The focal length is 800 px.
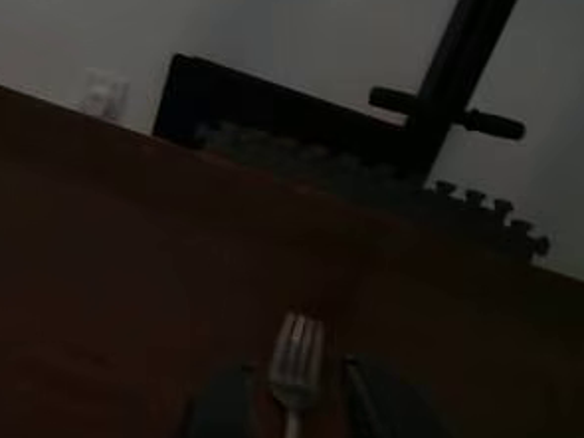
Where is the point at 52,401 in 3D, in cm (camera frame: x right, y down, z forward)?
(-9.0, 6.8, 28.9)

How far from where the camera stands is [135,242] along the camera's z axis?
0.412 meters

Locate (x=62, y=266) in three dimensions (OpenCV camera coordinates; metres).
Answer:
(-0.109, 0.022, 0.369)

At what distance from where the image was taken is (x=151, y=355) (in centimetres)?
33.6

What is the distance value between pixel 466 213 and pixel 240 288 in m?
0.845

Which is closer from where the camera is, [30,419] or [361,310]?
[30,419]

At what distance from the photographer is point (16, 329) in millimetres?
316

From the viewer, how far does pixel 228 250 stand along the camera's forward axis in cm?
43.9

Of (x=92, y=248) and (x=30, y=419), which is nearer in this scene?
(x=30, y=419)

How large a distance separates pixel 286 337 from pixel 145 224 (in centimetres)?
10.6

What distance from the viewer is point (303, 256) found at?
0.467 m

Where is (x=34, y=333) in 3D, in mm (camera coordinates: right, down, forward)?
(-106, 47, 318)

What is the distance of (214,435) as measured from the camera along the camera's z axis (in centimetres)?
8.5

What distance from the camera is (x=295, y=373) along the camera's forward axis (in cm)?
35.8

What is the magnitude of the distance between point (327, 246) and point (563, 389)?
153 millimetres

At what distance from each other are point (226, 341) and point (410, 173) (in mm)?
902

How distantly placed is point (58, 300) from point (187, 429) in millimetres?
274

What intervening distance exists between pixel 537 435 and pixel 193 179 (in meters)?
0.247

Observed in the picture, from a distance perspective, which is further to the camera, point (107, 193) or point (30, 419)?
point (107, 193)

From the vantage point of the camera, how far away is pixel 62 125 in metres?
0.497

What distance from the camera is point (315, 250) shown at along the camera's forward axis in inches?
18.79
